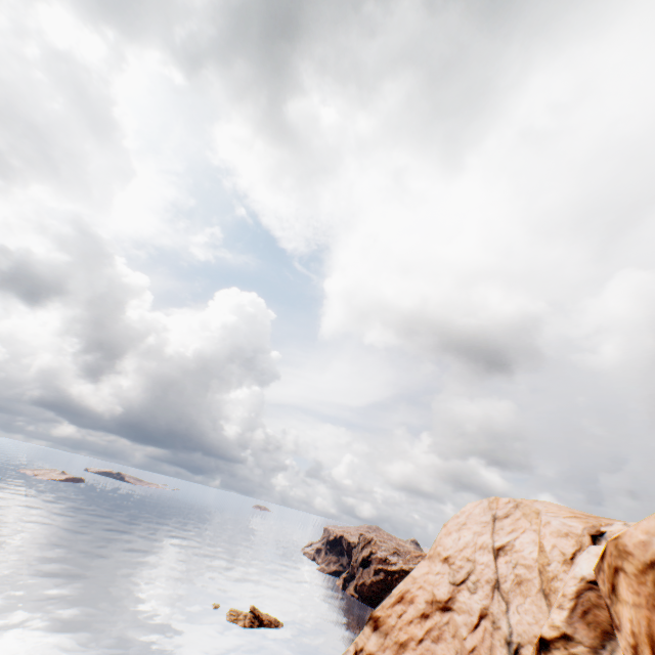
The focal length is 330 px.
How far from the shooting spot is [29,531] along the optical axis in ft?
252

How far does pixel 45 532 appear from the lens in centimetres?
7906

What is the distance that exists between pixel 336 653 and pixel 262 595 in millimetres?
25668

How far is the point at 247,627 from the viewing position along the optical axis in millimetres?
56094

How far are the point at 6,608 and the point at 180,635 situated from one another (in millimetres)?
23207

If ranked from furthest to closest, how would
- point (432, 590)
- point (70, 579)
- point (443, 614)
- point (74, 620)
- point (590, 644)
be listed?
point (70, 579) > point (74, 620) > point (432, 590) > point (443, 614) > point (590, 644)

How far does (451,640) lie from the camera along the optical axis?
110 feet

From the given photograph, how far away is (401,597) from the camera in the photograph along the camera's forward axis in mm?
40719

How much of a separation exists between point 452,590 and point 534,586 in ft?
36.5

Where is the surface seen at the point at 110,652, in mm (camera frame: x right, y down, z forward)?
(-26832, 40091, 40406)

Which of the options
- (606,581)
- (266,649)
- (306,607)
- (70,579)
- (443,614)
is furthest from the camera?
(306,607)

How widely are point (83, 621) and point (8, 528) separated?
49578 millimetres

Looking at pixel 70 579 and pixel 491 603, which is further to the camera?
pixel 70 579

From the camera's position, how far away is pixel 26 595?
160 feet

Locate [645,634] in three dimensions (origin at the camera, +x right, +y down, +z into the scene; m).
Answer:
(9.16, 8.83, 9.44)

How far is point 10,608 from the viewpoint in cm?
4428

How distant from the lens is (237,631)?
177 feet

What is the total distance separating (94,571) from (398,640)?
6047cm

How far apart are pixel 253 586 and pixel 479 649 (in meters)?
65.1

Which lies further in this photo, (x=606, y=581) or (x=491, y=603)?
(x=491, y=603)

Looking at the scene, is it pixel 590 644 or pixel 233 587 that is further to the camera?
pixel 233 587

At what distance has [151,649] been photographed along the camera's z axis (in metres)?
43.2

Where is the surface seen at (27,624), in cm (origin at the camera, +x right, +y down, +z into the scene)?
(-3818, 3779, 4162)
